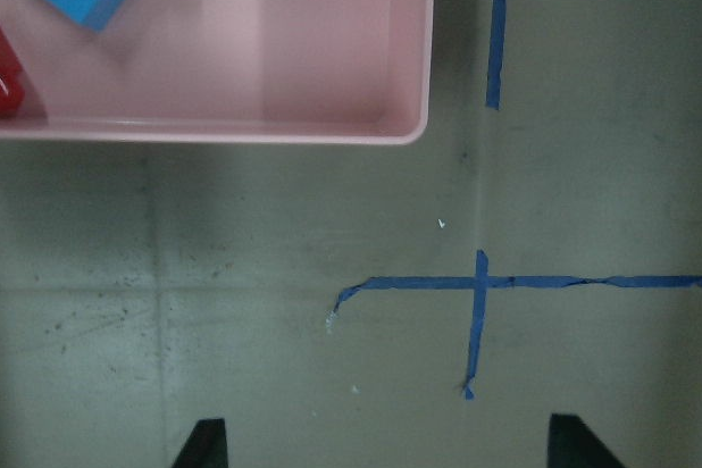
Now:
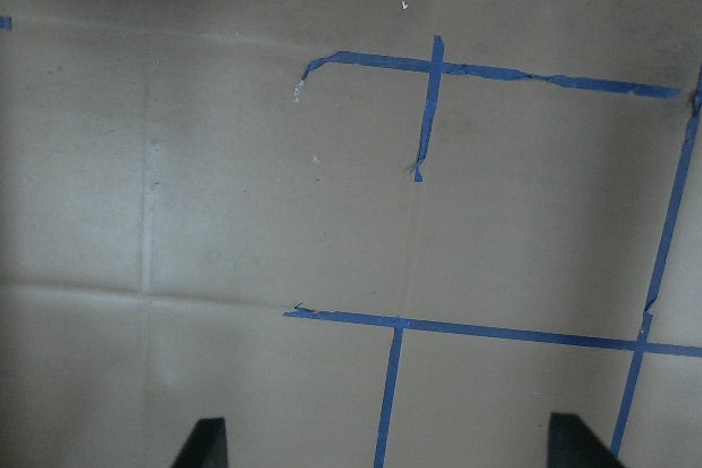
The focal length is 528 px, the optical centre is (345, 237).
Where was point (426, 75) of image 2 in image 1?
[470, 292]
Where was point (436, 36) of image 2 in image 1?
[479, 252]
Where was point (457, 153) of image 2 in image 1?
[510, 367]
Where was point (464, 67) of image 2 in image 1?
[511, 279]
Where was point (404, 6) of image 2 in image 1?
[442, 224]
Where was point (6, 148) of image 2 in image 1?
[7, 414]
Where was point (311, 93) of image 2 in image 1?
[345, 323]
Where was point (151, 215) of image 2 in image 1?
hidden
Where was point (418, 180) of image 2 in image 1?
[469, 397]
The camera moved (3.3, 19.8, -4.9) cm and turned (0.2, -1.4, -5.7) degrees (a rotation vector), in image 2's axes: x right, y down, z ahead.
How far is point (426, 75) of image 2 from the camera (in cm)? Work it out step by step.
Same point in image 1: (470, 292)
Lens distortion: small
With the camera's turn undone = (470, 292) rotated by (-0.2, 1.4, 5.7) degrees = (478, 307)
Parallax in y = 307 - 75 = 232 px
Pixels from centre = 307 - 237 = 70 px
Depth = (focal length · move down - pixels from centre · move ahead) / parallax = (528 · 19.8 - 70 · (-4.9)) / 232 = (10454.4 - (-343)) / 232 = 10797.4 / 232 = 46.5 cm
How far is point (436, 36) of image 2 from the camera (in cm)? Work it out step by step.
Same point in image 1: (479, 252)
Lens distortion: small
With the camera's turn undone = (479, 252) rotated by (-0.2, 1.4, 5.7) degrees = (491, 268)
Parallax in y = 268 - 36 = 232 px
Pixels from centre = 268 - 237 = 31 px
Depth = (focal length · move down - pixels from centre · move ahead) / parallax = (528 · 19.8 - 31 · (-4.9)) / 232 = (10454.4 - (-151.9)) / 232 = 10606.3 / 232 = 45.7 cm
